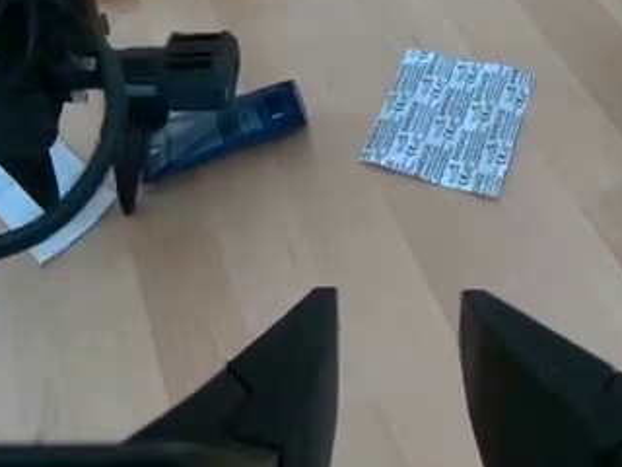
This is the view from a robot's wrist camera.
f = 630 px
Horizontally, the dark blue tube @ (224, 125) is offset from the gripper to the left.
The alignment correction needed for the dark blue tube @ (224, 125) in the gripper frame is 8.2cm left and 2.6cm down.
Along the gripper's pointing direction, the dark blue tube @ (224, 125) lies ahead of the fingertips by 26.3cm.
